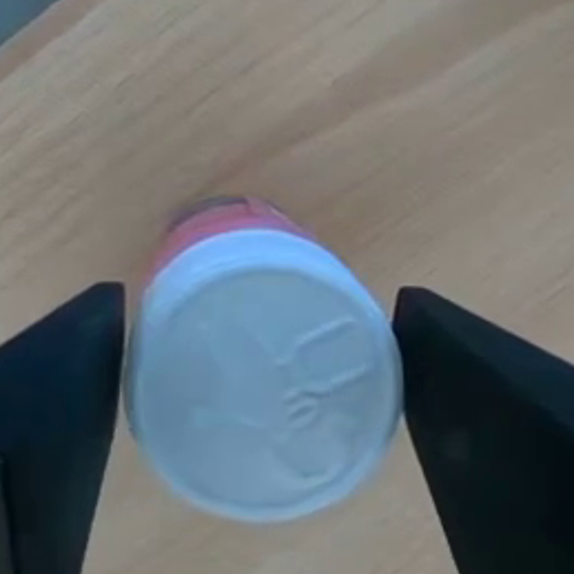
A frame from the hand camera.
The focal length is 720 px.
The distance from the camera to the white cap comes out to 9.7 cm.
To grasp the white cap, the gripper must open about 3.7 cm.
